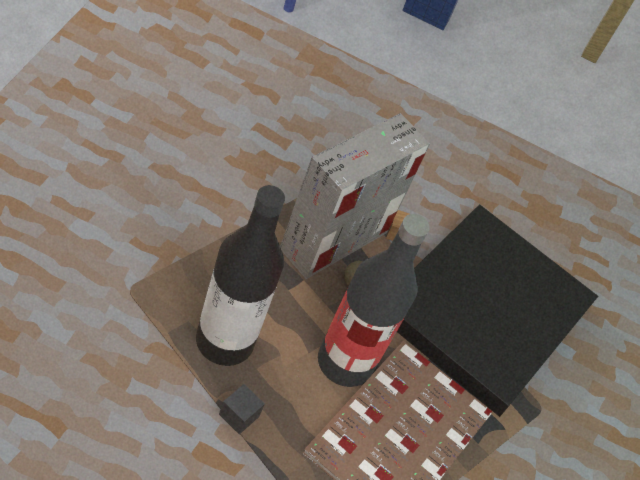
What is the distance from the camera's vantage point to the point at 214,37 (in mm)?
1655

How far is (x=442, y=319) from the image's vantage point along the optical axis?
1.394 m

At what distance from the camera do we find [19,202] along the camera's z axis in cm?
138.9

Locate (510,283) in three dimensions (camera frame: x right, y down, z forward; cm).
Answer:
(26.5, 6.1, 145.7)

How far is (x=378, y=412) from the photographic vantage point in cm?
131.4

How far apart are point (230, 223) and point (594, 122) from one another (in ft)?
5.499

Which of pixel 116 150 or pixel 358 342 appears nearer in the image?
pixel 358 342

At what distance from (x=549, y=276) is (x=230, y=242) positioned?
53.0 centimetres

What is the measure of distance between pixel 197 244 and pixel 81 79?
329mm

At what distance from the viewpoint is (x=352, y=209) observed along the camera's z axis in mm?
1338

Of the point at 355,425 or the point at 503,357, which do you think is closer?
the point at 355,425

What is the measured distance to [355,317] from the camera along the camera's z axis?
122.5 centimetres

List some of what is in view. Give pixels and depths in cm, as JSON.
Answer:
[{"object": "bottle", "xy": [242, 284], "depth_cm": 116.9}]

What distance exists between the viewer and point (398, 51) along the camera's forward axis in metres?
2.832

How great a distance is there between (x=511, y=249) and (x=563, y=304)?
0.351 feet

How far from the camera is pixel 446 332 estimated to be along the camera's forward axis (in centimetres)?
138.3

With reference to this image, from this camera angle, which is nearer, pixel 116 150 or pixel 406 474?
pixel 406 474

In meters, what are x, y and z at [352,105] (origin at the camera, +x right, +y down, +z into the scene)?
(0.051, -0.211, 1.639)
